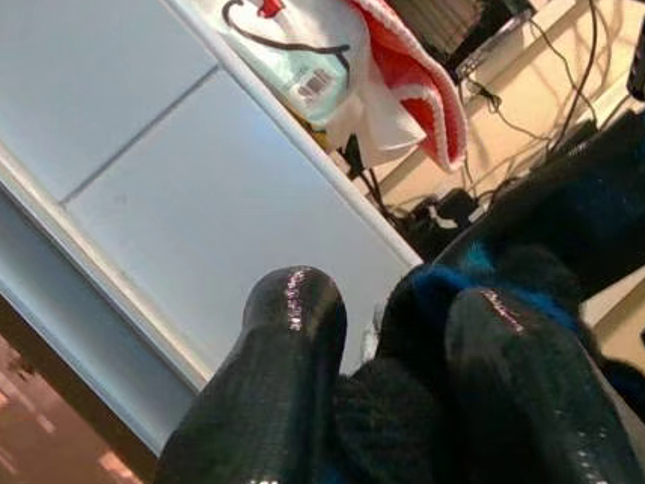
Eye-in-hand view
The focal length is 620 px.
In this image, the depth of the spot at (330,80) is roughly 0.411 m.
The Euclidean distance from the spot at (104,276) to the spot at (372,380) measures 0.271 m.
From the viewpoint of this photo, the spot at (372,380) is 0.104 m away.
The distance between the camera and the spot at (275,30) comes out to 0.410 m.
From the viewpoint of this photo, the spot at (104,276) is 0.342 m away.
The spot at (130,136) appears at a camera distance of 0.358 m.
